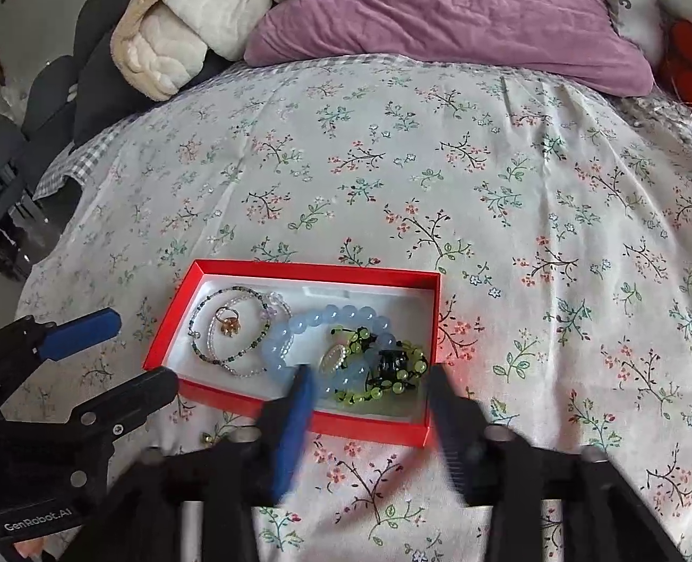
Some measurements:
Query: Where along the depth axis is the spot at pixel (168, 165), counting from the camera (millimeters)?
Result: 430 millimeters
Query: What's the distance from my viewpoint to the spot at pixel (336, 191) (millimeters)?
Result: 315 millimeters
Query: What distance separates the spot at pixel (365, 315) from the spot at pixel (168, 165) (millimeters)?
Result: 419 millimeters
Query: At what distance from the camera does the spot at pixel (365, 315) appear (millimeters)?
Result: 197 millimeters
Query: As seen in the photo, which lies farther from the camera: the spot at pixel (265, 456) or the spot at pixel (280, 71)?
Result: the spot at pixel (280, 71)
